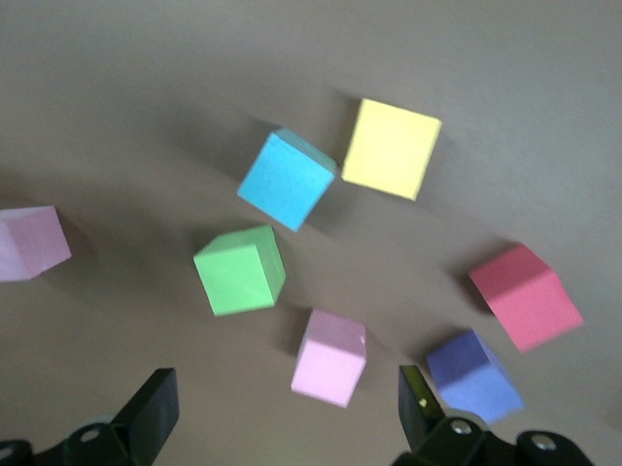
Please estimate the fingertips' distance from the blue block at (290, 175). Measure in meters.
0.174
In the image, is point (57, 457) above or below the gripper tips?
below
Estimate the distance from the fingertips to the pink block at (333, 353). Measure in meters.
0.202
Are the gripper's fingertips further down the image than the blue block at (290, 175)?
yes
